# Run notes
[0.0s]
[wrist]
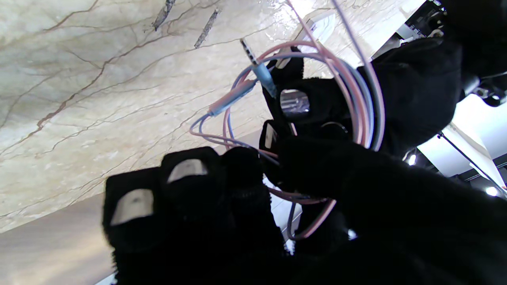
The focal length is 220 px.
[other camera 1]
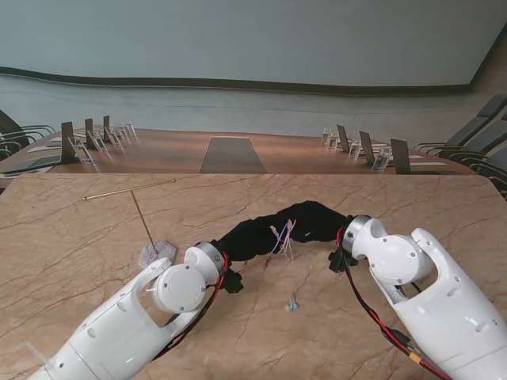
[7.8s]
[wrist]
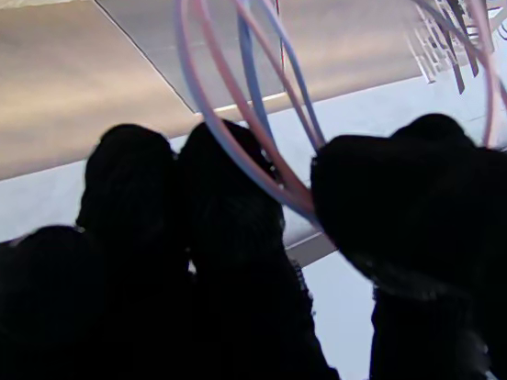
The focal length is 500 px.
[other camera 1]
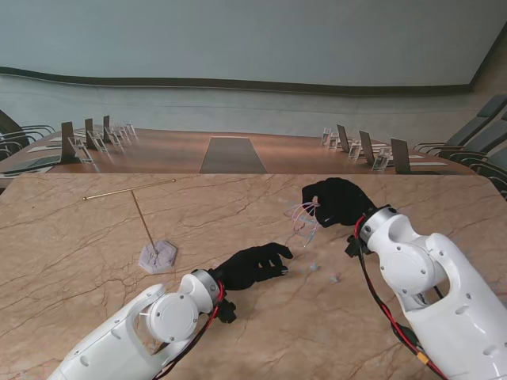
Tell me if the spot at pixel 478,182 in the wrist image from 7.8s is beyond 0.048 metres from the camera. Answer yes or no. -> yes
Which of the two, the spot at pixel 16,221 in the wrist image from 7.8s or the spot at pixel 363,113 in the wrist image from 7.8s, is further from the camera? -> spot at pixel 363,113 in the wrist image from 7.8s
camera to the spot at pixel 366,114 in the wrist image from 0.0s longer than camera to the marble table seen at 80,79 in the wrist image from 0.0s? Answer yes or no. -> no
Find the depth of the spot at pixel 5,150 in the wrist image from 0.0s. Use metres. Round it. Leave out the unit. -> 0.20
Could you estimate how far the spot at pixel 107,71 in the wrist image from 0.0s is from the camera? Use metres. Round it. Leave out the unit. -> 0.21
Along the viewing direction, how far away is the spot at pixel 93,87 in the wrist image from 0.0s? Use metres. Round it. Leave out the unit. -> 0.21
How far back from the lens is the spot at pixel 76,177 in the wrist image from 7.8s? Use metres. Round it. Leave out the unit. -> 0.45
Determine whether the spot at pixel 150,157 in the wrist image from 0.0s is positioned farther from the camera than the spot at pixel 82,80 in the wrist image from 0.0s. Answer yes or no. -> yes
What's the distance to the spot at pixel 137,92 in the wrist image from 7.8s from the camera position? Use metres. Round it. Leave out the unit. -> 0.49
